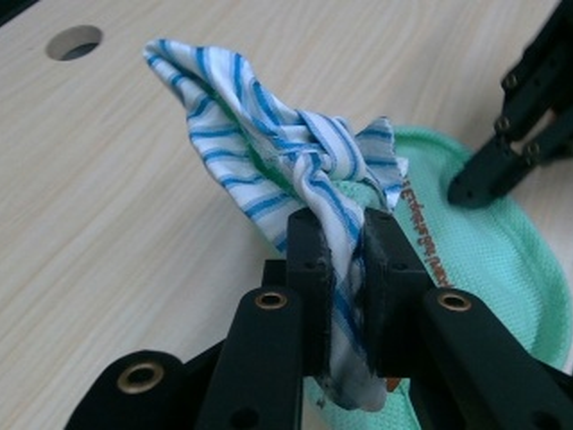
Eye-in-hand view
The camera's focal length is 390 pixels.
the spot at (x=391, y=242) camera distance = 8.4 centimeters.
foreground pick, the blue-and-white striped cloth at pixel (x=283, y=153) vs the green garment at pixel (x=498, y=260) = The blue-and-white striped cloth.
camera depth of the spot at (x=432, y=74) = 28.4 centimeters.
distance camera to the spot at (x=385, y=40) = 30.8 centimeters.
Euclidean the spot at (x=391, y=242)–the green garment at pixel (x=498, y=260) = 15.5 centimeters.
